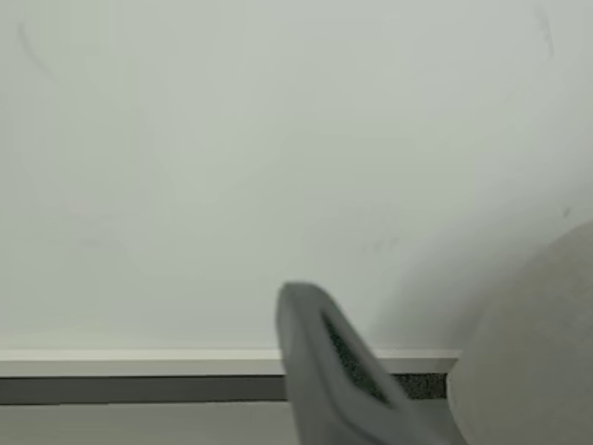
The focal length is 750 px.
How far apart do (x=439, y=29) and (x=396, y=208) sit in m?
0.172

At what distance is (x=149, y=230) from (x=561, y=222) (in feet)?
1.420

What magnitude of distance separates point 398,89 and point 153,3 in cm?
23.2

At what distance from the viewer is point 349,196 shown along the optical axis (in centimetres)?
72.4

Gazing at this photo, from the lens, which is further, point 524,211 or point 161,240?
point 524,211

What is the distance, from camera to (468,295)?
862mm

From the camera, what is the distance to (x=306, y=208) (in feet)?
2.341

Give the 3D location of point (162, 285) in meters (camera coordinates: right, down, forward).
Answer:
(-0.125, 0.059, 0.700)

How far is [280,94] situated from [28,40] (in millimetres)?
212

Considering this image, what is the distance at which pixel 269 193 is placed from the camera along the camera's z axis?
2.258 ft

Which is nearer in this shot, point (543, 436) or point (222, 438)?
point (543, 436)

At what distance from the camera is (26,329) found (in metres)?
0.669

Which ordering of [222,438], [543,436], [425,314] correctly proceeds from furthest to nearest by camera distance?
[425,314] > [222,438] > [543,436]

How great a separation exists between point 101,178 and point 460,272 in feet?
1.322

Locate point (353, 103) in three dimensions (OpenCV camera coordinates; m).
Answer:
(0.045, -0.102, 0.671)

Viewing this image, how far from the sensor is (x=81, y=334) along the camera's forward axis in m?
0.695

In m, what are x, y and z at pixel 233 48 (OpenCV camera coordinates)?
(-0.050, -0.138, 0.599)

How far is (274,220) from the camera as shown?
0.708m

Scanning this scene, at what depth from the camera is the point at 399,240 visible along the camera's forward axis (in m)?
0.779

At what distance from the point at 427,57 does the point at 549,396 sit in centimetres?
29.0

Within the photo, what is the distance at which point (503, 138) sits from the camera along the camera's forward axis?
755mm

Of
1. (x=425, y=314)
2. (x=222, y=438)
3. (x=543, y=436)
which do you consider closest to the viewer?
(x=543, y=436)
